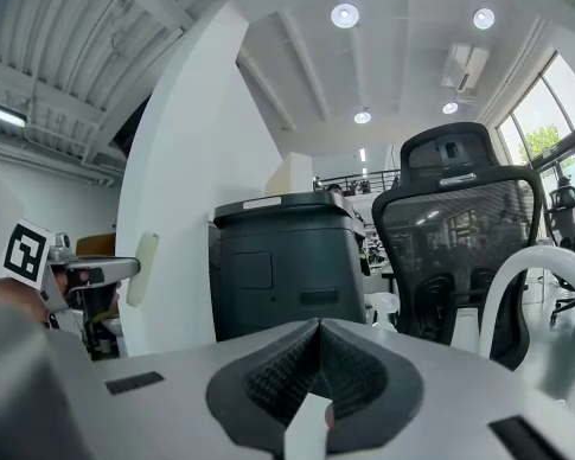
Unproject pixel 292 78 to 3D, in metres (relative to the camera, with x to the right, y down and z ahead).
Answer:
(-0.023, -4.198, 4.153)

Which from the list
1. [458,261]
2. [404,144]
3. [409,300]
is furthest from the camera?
[409,300]

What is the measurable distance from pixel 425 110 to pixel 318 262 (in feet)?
22.571

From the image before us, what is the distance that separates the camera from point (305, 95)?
4581 millimetres

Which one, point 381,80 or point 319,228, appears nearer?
point 319,228

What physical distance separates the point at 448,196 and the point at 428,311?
38.2 centimetres

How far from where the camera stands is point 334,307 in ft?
1.660

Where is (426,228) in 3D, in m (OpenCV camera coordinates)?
(0.403, -0.005, 0.429)

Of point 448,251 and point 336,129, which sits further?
point 336,129

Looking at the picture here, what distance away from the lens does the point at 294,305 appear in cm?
53.8

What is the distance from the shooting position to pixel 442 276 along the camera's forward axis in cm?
41.7

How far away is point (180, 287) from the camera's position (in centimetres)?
49.7

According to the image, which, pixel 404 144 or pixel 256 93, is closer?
pixel 404 144

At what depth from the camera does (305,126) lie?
5612 mm

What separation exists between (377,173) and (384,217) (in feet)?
18.984

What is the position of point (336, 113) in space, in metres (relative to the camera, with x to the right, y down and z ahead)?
(1.447, -3.785, 5.022)

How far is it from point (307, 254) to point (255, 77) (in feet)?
18.644

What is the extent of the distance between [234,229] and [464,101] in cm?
747.8

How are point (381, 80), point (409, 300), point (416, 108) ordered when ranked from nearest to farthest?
point (409, 300) < point (381, 80) < point (416, 108)

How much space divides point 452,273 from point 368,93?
19.646ft

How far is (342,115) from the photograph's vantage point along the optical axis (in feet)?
16.550

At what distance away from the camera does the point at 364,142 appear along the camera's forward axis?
5478 mm

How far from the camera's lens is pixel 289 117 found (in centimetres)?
536.5
